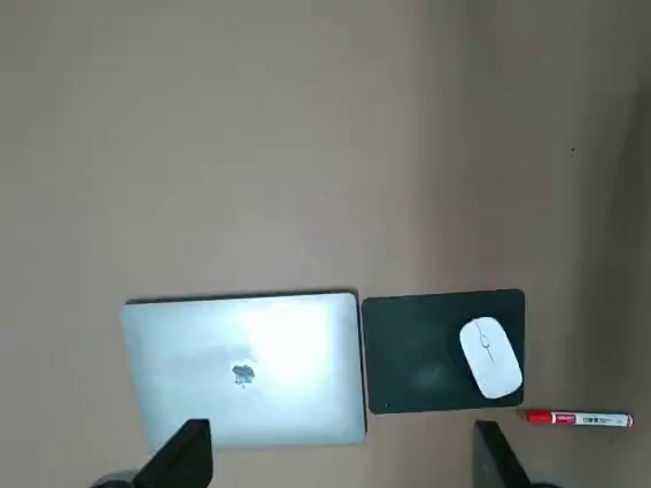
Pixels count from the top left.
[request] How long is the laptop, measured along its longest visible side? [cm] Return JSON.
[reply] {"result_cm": 30.6}
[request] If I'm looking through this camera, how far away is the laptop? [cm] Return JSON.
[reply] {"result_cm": 58.4}
